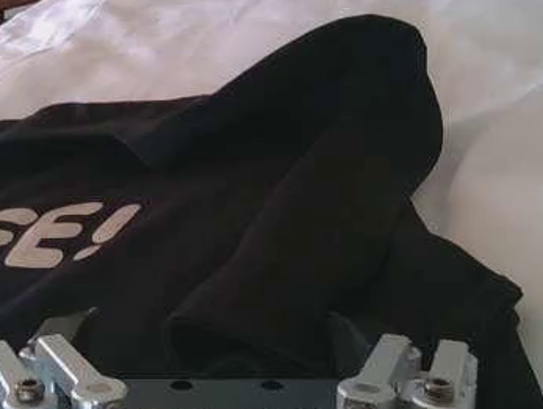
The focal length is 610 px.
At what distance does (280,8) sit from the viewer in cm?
56.0

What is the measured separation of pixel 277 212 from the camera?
0.768ft

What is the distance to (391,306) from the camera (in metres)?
0.216

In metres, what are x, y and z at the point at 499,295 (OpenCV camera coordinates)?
(0.072, 0.029, 0.209)

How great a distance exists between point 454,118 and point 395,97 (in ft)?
0.182

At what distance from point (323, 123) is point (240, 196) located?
6.1 centimetres

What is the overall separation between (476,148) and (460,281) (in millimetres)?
111

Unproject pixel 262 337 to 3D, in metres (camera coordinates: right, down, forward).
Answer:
(-0.003, 0.041, 0.193)

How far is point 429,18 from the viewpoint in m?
0.465

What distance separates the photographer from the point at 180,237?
10.90 inches

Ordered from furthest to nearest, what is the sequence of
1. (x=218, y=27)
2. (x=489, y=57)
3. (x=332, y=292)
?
(x=218, y=27) → (x=489, y=57) → (x=332, y=292)

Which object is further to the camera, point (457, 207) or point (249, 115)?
point (249, 115)

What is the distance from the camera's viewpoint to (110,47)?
0.589 m

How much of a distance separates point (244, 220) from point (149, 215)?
0.048 metres

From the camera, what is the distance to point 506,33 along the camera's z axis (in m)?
0.418

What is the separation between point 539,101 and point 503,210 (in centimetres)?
10.5

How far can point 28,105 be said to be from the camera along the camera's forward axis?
0.488 meters

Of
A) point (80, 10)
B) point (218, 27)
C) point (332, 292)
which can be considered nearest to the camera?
point (332, 292)

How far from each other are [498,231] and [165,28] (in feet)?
1.473

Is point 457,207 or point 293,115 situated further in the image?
point 293,115

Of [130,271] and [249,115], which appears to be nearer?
[130,271]

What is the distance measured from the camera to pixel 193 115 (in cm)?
32.6

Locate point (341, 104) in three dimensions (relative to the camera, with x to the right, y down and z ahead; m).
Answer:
(0.034, -0.051, 0.315)
